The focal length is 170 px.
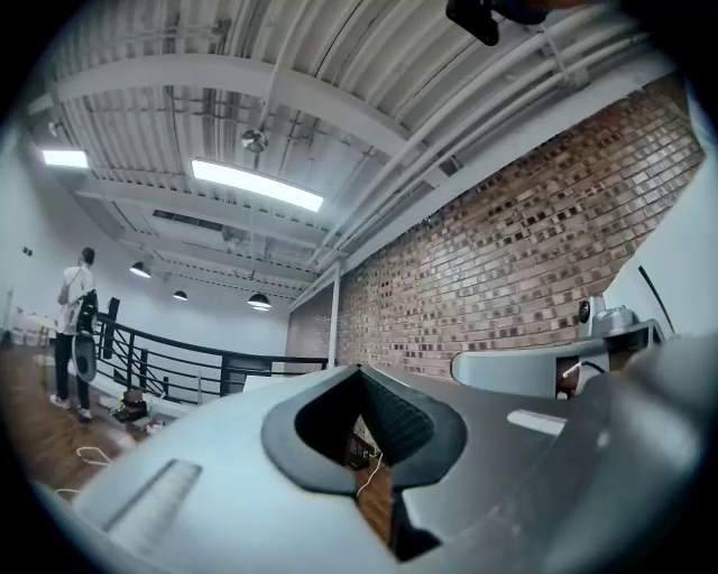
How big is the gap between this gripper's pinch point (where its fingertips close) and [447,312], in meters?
1.275

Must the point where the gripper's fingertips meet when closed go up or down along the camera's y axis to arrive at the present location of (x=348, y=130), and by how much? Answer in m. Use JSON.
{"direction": "up", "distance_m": 1.190}

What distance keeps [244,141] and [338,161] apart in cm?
98.9

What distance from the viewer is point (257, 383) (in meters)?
1.405

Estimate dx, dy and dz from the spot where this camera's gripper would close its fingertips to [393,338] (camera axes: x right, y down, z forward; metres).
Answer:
(0.334, 0.488, 1.511)

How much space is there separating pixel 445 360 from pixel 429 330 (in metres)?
0.276

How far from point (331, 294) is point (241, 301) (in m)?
3.816

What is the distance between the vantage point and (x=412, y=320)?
1470mm

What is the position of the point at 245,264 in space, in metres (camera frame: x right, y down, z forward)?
(-2.644, -0.457, 3.515)

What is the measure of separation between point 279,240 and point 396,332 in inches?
106.73

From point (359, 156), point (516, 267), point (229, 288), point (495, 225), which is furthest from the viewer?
point (229, 288)

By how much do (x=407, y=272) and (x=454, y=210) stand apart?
0.721m

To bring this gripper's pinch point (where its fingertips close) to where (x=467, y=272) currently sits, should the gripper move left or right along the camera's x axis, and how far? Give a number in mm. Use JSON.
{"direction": "right", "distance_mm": 775}

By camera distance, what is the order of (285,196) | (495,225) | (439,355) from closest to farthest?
(495,225)
(439,355)
(285,196)

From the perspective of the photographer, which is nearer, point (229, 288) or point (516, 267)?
point (516, 267)

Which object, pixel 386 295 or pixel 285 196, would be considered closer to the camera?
pixel 285 196

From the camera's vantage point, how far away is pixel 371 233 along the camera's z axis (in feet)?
9.021

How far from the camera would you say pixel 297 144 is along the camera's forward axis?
135.1cm

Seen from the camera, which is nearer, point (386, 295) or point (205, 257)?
point (386, 295)

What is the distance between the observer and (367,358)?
1.903 metres

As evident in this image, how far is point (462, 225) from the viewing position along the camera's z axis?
1.186 meters

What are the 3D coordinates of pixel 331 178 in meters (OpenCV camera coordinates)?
(-0.320, -1.238, 1.802)

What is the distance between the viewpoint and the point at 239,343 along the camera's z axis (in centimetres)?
463.2

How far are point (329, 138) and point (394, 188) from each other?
2.643 ft

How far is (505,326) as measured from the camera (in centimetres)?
80.6

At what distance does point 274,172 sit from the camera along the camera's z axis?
1643 millimetres

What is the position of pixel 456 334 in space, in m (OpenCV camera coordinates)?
(0.691, 0.364, 1.084)
